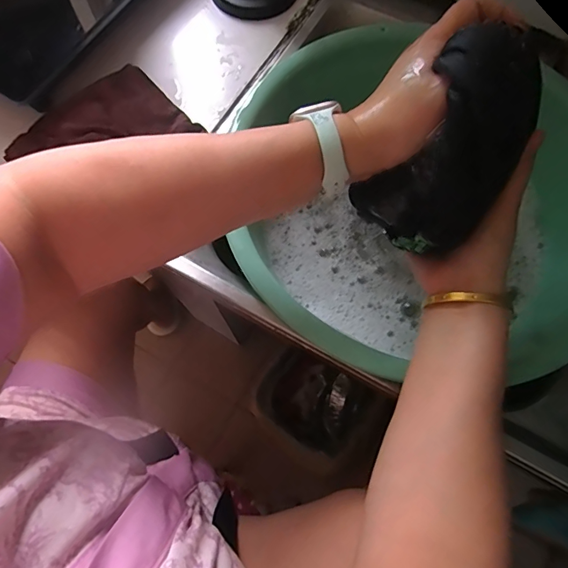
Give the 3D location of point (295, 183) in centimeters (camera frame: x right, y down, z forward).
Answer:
(0.8, -7.0, 29.6)

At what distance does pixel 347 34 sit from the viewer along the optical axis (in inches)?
18.37

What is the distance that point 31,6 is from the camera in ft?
1.46

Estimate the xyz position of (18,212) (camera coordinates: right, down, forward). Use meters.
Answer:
(-0.145, -0.039, 0.233)

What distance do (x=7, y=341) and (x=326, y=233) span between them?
35.2cm

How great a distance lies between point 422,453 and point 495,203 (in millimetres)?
183

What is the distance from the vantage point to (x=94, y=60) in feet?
1.62

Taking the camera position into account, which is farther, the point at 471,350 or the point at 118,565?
the point at 471,350

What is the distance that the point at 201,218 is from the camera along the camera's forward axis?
0.945 feet

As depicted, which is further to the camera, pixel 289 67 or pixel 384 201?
pixel 289 67

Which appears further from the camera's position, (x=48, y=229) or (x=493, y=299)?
(x=493, y=299)

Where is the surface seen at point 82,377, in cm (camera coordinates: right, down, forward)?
(-27.9, 13.0, 59.2)

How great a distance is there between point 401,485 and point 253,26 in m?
0.51

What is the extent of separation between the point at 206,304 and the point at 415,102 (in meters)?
0.90

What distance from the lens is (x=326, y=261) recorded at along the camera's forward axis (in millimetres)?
496

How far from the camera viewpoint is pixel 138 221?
27.0cm

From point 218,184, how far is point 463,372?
20.9 cm

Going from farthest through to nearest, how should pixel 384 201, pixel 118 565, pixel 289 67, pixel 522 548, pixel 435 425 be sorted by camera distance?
pixel 522 548
pixel 289 67
pixel 384 201
pixel 435 425
pixel 118 565

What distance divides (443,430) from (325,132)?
0.21 metres

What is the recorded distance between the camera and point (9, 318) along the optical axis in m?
0.23

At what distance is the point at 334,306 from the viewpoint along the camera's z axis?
0.48 metres

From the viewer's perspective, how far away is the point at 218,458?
106.8cm

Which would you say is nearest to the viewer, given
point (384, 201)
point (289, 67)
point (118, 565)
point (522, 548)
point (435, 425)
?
point (118, 565)
